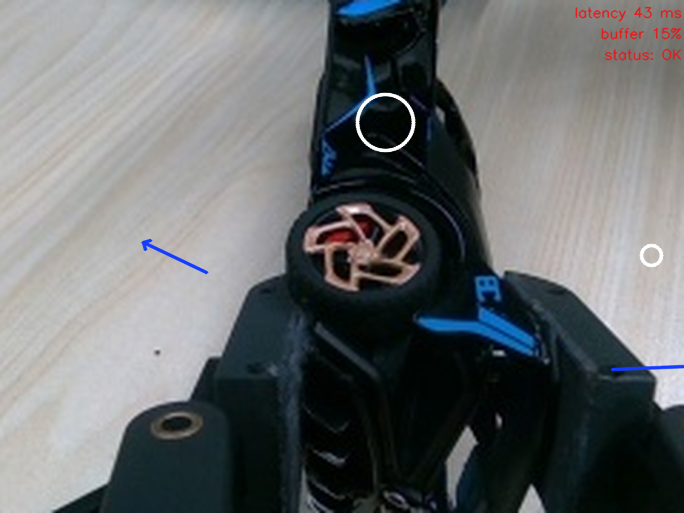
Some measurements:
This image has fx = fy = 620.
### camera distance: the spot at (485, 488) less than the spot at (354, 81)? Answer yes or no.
Yes.

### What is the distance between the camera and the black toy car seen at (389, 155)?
10.8 cm.

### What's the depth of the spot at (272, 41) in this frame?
25.5 cm.

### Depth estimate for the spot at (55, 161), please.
20.5 cm.

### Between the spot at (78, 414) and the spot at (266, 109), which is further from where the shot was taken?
The spot at (266, 109).

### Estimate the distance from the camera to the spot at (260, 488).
7.2 cm.

